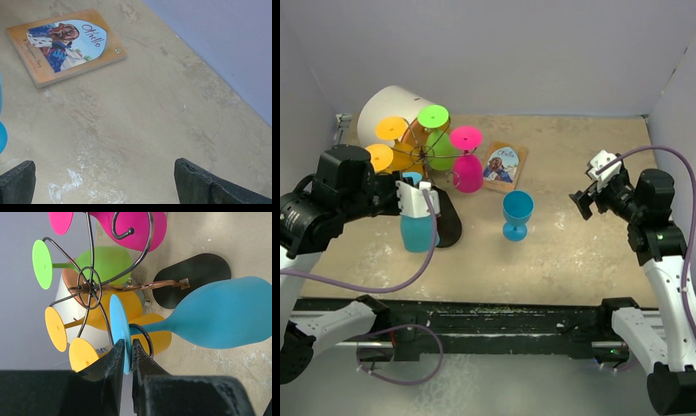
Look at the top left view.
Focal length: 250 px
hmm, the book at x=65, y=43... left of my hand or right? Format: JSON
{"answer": "left"}
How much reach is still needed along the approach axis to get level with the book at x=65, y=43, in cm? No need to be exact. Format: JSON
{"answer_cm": 35}
